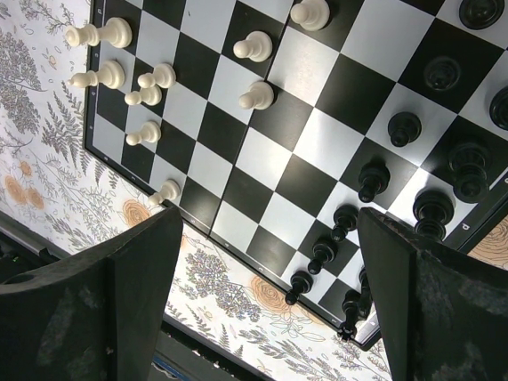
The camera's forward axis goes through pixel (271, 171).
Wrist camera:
Q1. With axes x forward, y right, z down, give the vector in cm that goes from the camera to the white pawn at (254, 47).
A1. [18.1, -0.9, -6.4]

